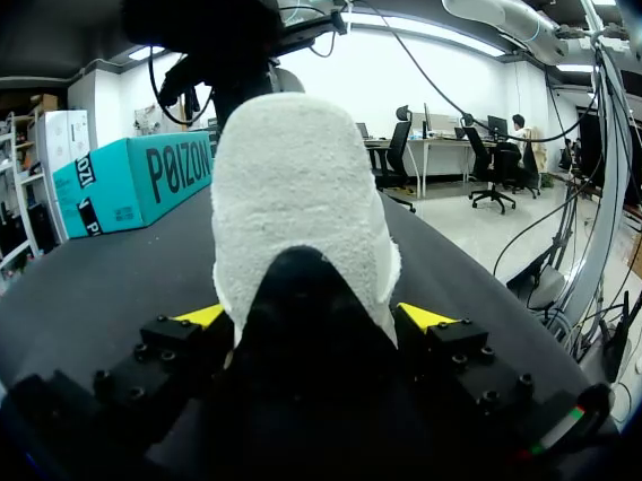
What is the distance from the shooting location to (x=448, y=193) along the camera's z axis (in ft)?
9.82

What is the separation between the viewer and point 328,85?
2.66m

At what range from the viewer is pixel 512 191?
2811mm

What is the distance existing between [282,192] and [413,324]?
73mm

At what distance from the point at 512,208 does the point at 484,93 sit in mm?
2195

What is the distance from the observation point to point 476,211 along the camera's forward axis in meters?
2.29

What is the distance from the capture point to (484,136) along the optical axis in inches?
119.46

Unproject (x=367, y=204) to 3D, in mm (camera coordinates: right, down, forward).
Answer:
(14, -10, 69)

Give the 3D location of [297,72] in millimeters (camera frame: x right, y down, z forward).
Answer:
(-285, -2184, 2545)

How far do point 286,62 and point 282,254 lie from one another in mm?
3362

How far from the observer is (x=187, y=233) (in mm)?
291

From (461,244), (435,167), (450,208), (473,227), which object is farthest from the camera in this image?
(435,167)

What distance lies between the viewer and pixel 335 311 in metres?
0.07

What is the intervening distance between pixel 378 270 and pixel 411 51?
3.90m

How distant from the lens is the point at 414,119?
2.80m

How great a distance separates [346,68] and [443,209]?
221.7 cm

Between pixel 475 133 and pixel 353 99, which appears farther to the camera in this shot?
pixel 353 99

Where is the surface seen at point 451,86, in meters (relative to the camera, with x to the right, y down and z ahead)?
(2.086, -2.356, 2.731)

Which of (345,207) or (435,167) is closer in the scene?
(345,207)

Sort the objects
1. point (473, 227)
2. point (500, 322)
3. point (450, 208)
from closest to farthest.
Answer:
point (500, 322), point (473, 227), point (450, 208)

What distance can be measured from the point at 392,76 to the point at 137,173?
3.48 meters

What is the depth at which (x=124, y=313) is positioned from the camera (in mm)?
139

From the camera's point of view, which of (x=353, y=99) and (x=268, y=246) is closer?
(x=268, y=246)
